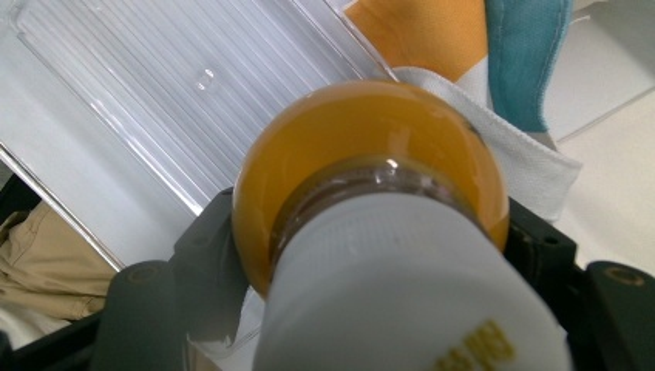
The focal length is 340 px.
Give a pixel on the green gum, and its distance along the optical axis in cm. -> No green gum in view, so I can't say.
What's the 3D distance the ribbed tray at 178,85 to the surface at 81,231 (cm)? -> Just about 14.1 centimeters.
